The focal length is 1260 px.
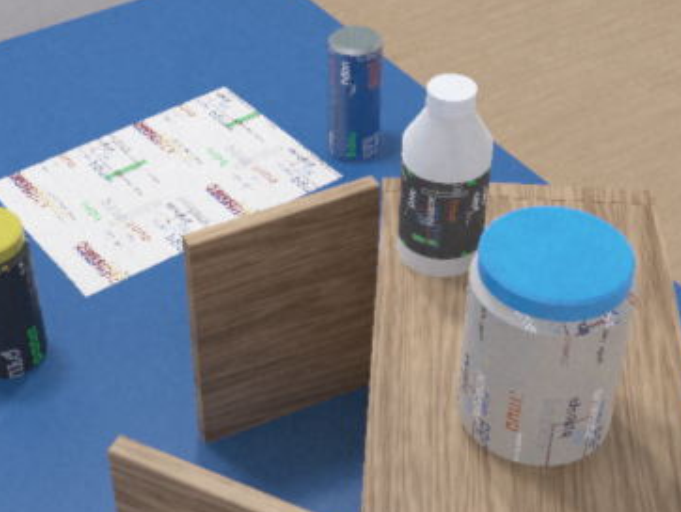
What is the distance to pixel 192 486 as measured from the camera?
71.3 centimetres

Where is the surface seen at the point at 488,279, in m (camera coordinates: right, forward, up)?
(0.076, 0.668, -0.012)

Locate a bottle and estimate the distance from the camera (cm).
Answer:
(444,181), 79.8 cm

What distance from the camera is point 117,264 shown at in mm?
1171

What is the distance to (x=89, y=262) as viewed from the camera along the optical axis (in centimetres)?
117.2

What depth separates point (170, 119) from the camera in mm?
1352

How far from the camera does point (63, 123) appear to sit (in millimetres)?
1346

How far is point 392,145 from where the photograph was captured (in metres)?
1.319

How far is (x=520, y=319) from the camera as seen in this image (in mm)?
662

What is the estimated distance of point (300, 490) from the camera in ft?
3.206

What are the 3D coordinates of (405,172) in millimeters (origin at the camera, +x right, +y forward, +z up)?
(41, 815, 54)
